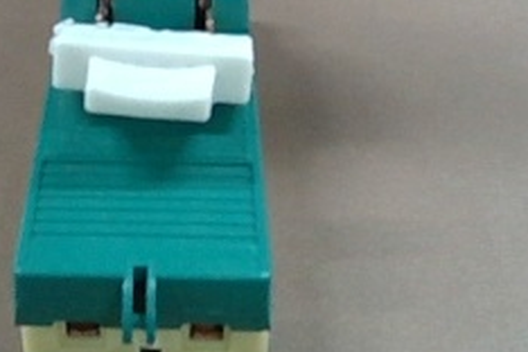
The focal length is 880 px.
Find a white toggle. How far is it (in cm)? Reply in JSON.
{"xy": [154, 73], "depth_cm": 16.5}
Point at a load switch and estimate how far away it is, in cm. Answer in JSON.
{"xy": [145, 181], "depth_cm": 16.1}
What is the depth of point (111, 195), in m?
0.159
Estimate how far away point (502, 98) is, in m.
0.226
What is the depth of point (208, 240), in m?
0.150
